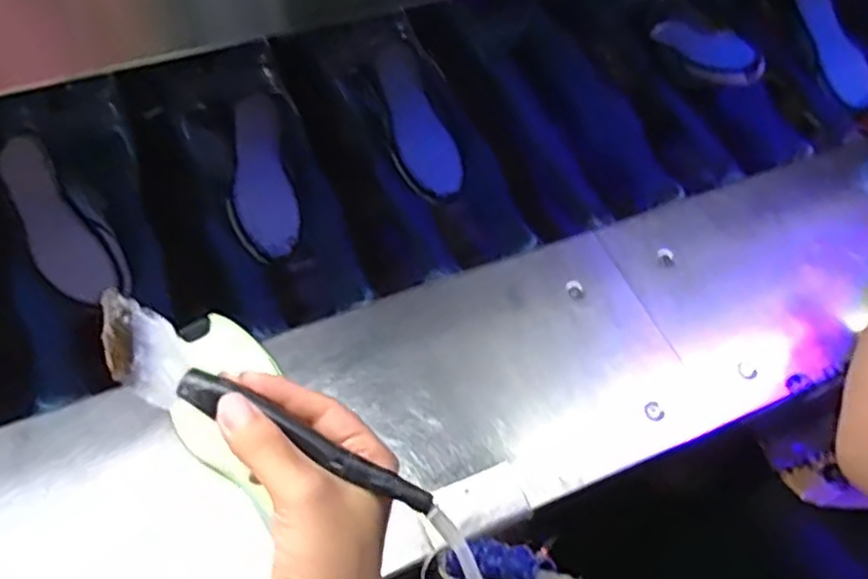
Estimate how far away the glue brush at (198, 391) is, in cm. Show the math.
Edges: (106, 290), (428, 516)
Physical size across the line of sight ≈ 17.5 cm
Size in pixels = √((428 - 106)² + (516 - 290)²) = 393 px
Focal length ≈ 740 px
Depth = focal length · physical size / size in pixels = 740 · 17.5 / 393 = 33.0 cm
